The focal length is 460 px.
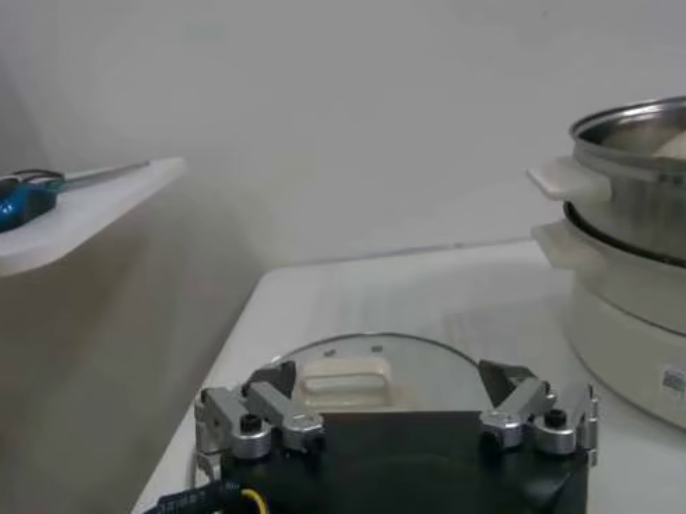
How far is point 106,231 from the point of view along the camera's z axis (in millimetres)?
765

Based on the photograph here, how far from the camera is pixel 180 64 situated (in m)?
0.652

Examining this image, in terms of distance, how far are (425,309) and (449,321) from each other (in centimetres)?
4.3

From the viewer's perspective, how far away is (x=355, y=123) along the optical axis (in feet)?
2.194

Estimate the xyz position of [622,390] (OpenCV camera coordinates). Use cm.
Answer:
(23.7, 11.3, 37.3)

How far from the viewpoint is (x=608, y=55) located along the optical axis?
0.605 meters

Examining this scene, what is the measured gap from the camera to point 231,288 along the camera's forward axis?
0.795 m

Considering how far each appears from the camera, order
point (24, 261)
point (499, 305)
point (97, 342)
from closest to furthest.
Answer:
point (24, 261), point (499, 305), point (97, 342)

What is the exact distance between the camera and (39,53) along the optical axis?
0.659 m

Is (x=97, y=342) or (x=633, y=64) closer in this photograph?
(x=633, y=64)

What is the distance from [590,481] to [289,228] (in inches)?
21.25

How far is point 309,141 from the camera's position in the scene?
0.684m

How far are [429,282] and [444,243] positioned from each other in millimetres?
119

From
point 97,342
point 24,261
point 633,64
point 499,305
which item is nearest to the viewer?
point 24,261

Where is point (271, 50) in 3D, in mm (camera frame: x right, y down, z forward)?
(-97, -283, 636)

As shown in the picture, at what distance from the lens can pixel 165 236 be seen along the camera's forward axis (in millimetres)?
763

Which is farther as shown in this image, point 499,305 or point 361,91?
point 361,91

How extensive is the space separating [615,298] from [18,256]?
448 mm

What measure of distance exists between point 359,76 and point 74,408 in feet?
2.723

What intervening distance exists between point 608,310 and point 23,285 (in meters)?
0.893

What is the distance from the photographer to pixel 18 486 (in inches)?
40.63

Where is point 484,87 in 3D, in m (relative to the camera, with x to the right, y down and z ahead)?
(0.198, -0.237, 0.634)
